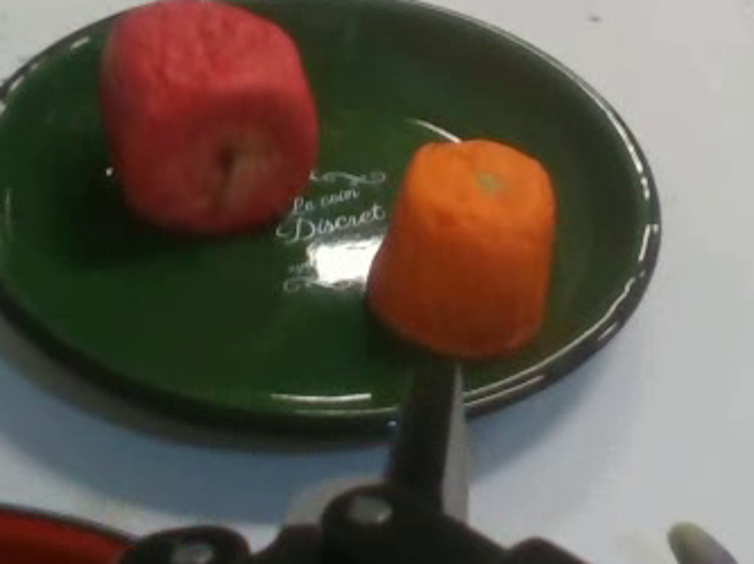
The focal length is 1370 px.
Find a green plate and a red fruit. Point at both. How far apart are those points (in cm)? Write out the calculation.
Green plate: pixel (236, 331), depth ~ 42.7 cm
Red fruit: pixel (211, 123), depth ~ 42.9 cm
Gap in the image plane ~ 6.6 cm
Depth gap = 42.9 - 42.7 = 0.2 cm
Total distance = sqrt(gap in the image plane**2 + depth gap**2) = sqrt(6.6**2 + 0.2**2) = 6.6 cm
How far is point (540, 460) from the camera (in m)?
0.407
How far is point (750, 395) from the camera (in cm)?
44.3
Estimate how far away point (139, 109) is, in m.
0.422
